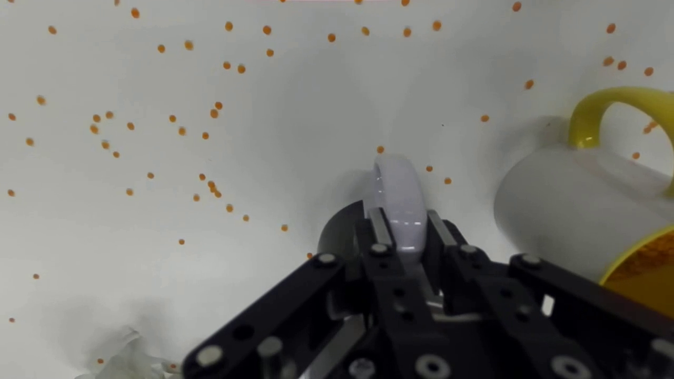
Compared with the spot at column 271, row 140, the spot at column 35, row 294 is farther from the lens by 5.2 cm.
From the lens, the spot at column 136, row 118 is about 21.6 cm away.
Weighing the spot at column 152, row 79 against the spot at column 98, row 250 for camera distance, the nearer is the spot at column 152, row 79.
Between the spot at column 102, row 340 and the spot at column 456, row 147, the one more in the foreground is the spot at column 456, row 147.
